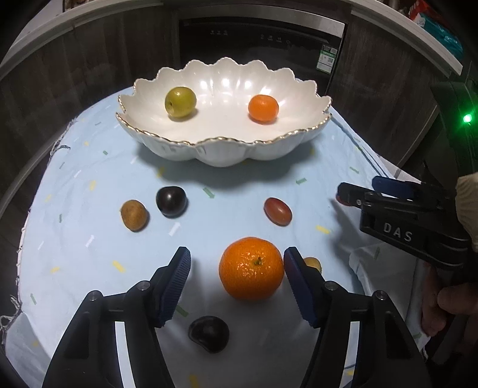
**Question:** A rope from the camera is just long enough to reach the green fruit seen at column 180, row 101. Would it reach the brown fruit seen at column 134, row 215 too?
**Answer:** yes

**Question:** If y increases upward from the bottom of the image, is the y of the green fruit seen at column 180, row 101 minus the y of the dark plum negative or positive?
**Answer:** positive

**Question:** Would the big orange seen at column 251, row 267 have to shift left in the image to move horizontally toward the brown fruit seen at column 134, row 215?
**Answer:** yes

**Question:** Which would survive longer if the image were gradually cropped from the right: the small orange seen at column 263, row 108 or the dark plum?
**Answer:** the dark plum

**Question:** To push the dark plum away from the small orange seen at column 263, row 108, which side of the dark plum does my hand go on, left or right, from the camera's view?
**Answer:** right

